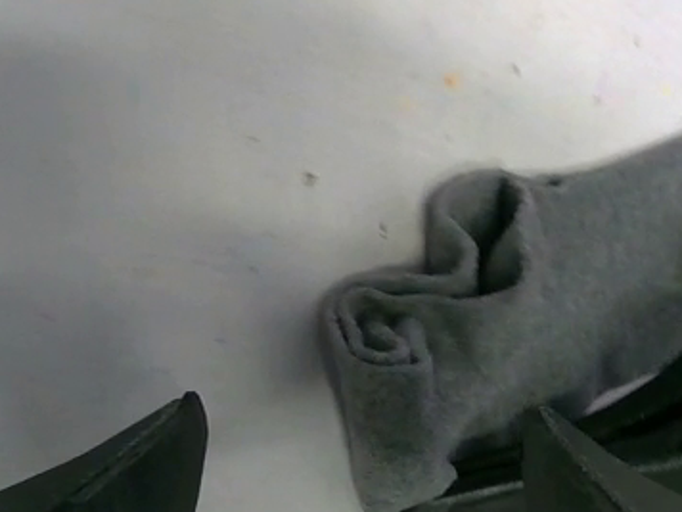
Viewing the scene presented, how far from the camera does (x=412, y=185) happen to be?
0.184m

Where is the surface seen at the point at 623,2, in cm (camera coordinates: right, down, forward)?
(7.8, -6.9, 20.7)

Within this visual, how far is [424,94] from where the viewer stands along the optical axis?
17.7cm

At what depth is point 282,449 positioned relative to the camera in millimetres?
185

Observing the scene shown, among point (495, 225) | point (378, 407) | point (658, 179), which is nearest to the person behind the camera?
point (378, 407)

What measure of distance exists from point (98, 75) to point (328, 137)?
5.0 cm

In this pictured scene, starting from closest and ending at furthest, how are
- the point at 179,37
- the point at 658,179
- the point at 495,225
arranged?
1. the point at 179,37
2. the point at 495,225
3. the point at 658,179

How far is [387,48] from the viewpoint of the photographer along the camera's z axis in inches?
6.61

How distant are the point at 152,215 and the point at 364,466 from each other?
3.36 inches

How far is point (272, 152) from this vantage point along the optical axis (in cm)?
15.9

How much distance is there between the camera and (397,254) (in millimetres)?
187

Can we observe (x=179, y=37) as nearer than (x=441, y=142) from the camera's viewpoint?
Yes

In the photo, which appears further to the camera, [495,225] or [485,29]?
[495,225]

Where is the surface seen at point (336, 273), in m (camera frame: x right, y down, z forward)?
(-0.001, 0.004, 0.178)

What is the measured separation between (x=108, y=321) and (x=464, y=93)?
0.098 meters

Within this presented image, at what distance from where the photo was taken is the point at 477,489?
0.194m

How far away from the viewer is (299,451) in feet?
0.618

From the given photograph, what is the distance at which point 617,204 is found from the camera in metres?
0.227

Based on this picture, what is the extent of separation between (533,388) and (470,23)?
0.351 feet

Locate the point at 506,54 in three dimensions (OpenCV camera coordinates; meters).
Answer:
(0.041, -0.049, 0.188)

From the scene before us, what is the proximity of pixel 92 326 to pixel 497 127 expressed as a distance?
0.110 metres

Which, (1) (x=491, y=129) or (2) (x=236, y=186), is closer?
(2) (x=236, y=186)

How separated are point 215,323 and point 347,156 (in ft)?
0.154
